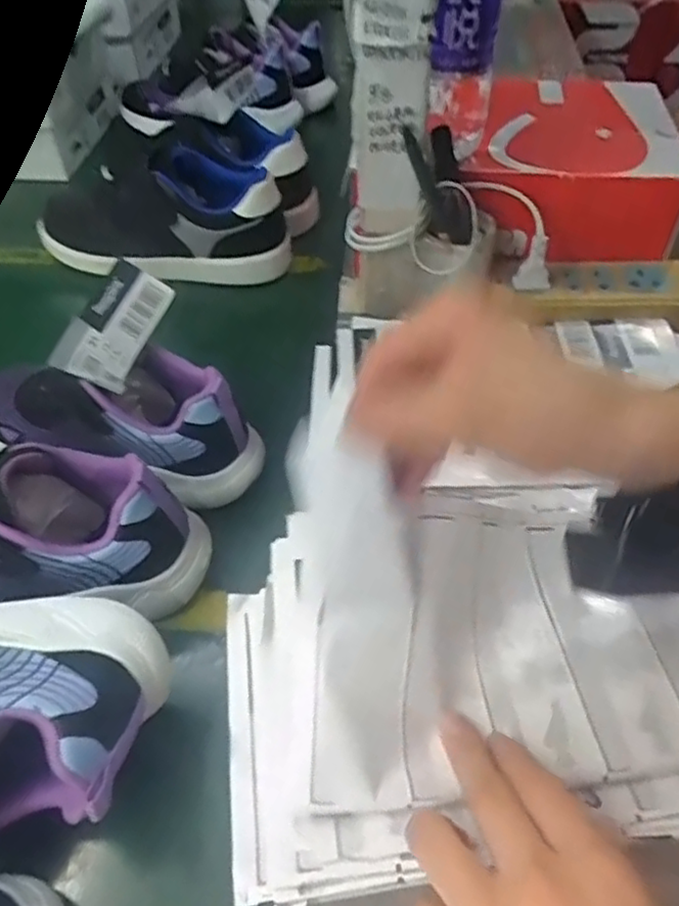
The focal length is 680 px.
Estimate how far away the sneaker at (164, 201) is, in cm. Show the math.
Edges: (36, 224), (292, 246)
Physical size parallel to the image plane ≈ 22.2 cm
Size in the image = √((292 − 36)² + (246 − 224)²) = 257 px
Depth = focal length × physical size ÷ size in the image = 680 × 22.2 ÷ 257 = 58.7 cm
